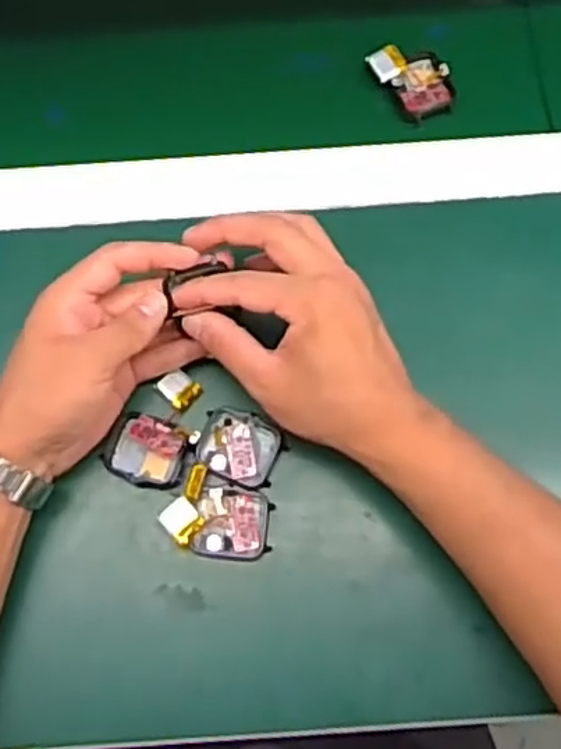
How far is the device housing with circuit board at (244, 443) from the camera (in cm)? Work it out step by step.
Endpoints: (202, 429), (277, 460)
Physical size: about 4.6 cm
Size in pixels = sqrt((277 - 202)^2 + (460 - 429)^2) = 81 px
Focal length: about 820 px
Depth = focal length * physical size / size in pixels = 820 * 4.6 / 81 = 46.6 cm
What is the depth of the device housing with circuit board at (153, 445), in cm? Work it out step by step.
Endpoints: (109, 437), (184, 465)
Physical size: about 4.5 cm
Size in pixels = sqrt((184 - 109)^2 + (465 - 437)^2) = 80 px
Depth = focal length * physical size / size in pixels = 820 * 4.5 / 80 = 46.1 cm
